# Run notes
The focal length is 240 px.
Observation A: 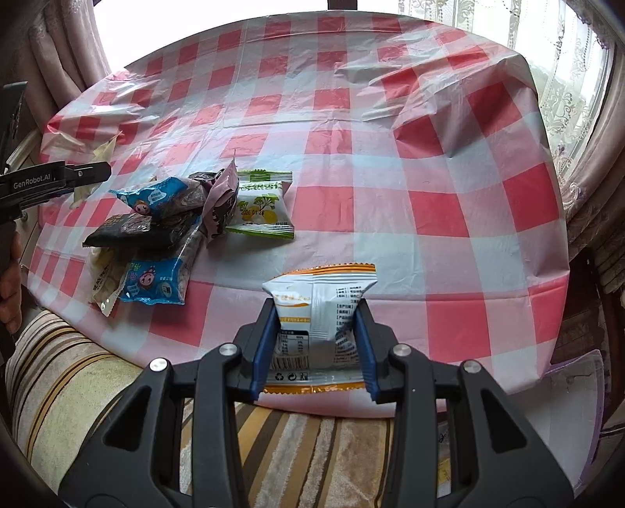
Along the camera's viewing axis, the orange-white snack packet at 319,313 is 0.106 metres out.
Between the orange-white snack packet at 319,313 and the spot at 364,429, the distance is 0.091 metres.
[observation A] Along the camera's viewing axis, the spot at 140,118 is 0.375 metres out.
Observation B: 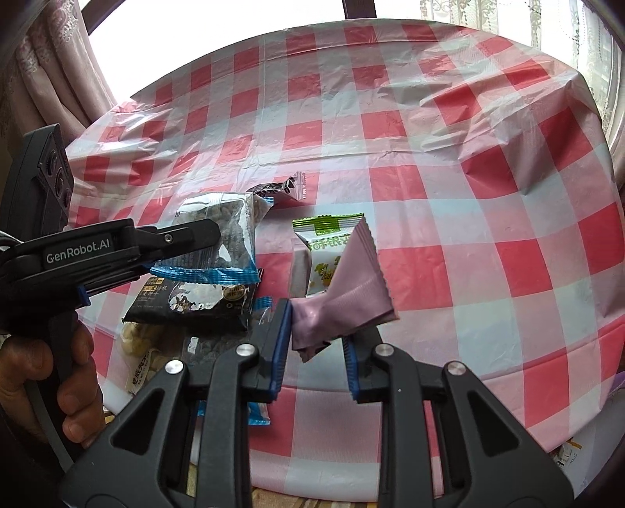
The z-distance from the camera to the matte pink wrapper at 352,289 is 0.086 metres.
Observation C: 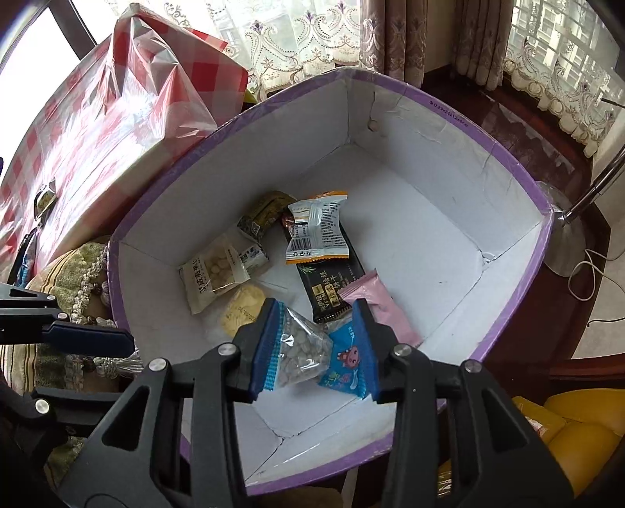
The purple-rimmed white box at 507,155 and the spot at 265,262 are 0.246 metres apart.
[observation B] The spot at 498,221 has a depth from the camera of 0.183 metres.
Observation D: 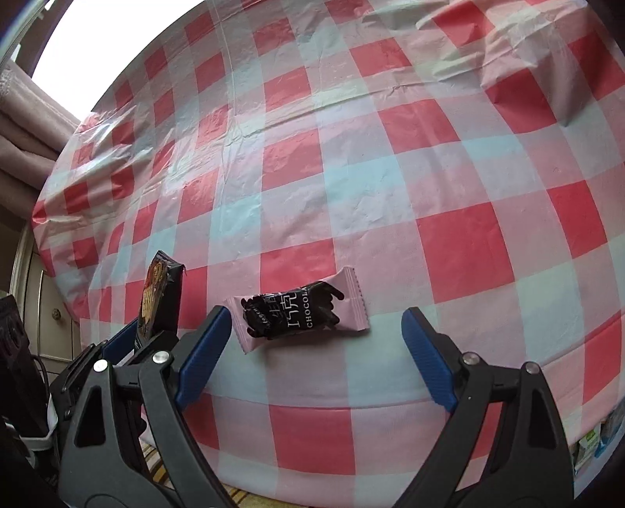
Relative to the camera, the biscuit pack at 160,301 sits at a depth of 0.126 metres.
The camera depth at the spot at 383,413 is 0.110 metres.
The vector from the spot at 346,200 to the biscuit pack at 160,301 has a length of 0.143 metres.
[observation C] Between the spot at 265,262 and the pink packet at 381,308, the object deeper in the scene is the spot at 265,262.
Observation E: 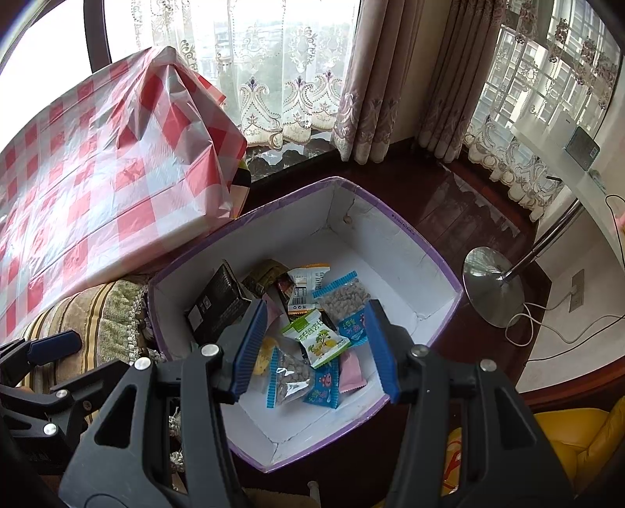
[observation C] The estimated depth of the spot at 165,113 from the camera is 0.162 metres.
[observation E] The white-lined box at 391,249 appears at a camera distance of 0.338 metres.
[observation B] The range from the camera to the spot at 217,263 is 0.143 metres.
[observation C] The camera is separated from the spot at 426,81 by 1.016 metres.
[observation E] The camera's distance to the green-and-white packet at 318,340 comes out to 0.277 metres.
